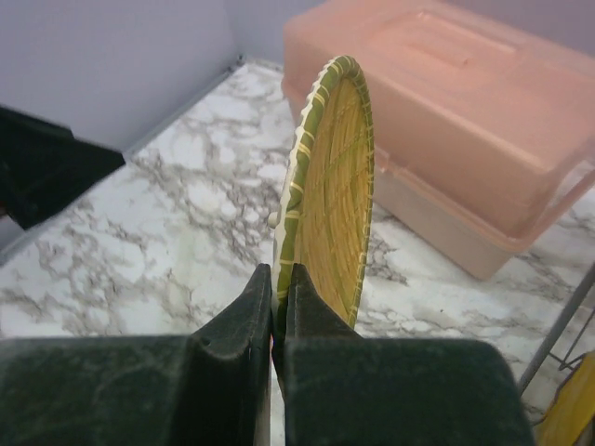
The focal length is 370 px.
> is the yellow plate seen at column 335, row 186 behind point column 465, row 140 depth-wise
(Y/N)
N.
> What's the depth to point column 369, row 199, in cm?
That's 24.4 centimeters.
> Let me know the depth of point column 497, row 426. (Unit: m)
It's about 0.029 meters away.
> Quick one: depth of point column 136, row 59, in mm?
Somewhere near 690 millimeters.
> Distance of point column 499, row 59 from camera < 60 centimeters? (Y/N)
Y.
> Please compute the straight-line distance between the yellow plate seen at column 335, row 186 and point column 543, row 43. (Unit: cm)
That's roughly 38.8 centimeters.
